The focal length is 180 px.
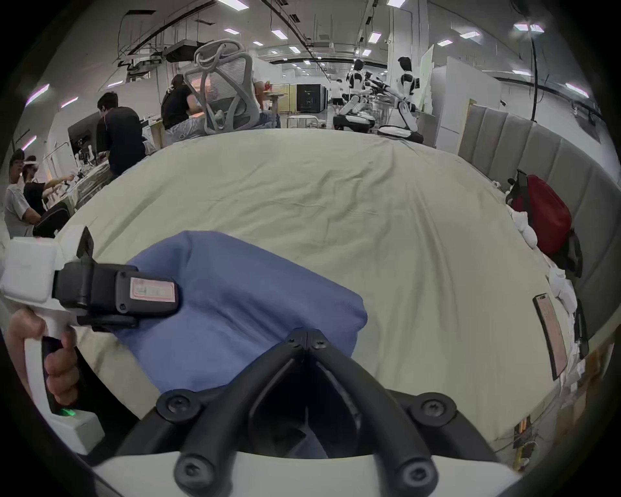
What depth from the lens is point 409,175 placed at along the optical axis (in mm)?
414

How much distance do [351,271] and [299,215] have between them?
12.2 centimetres

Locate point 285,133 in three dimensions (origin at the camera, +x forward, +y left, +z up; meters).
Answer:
(0.760, 0.119, 0.549)

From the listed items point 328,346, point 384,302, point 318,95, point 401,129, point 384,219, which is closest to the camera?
point 328,346

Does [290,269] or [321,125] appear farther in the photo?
[321,125]

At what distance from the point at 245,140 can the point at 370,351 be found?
85.0cm

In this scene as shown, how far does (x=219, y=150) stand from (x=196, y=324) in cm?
68.1

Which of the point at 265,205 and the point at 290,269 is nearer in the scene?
the point at 290,269

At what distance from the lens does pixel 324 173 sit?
1.267 feet

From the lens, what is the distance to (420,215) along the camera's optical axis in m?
0.283

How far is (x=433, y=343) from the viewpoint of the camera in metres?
0.139

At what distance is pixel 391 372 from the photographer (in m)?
0.126

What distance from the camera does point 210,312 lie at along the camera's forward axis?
14.7 cm

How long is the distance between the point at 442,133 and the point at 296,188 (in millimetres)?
3048

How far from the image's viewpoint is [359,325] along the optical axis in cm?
12.8

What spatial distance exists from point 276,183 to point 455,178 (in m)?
0.559

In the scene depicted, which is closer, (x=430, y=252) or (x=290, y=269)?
(x=290, y=269)

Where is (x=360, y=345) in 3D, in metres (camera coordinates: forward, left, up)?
(0.145, -0.044, -0.085)

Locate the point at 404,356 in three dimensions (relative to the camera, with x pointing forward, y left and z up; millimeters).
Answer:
(135, -86, -97)

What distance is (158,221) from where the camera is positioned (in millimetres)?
269

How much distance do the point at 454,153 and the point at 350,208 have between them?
3.156 metres

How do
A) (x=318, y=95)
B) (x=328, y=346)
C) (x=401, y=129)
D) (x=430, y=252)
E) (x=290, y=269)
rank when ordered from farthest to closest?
1. (x=318, y=95)
2. (x=401, y=129)
3. (x=430, y=252)
4. (x=290, y=269)
5. (x=328, y=346)

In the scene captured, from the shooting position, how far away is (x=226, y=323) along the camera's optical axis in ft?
0.453
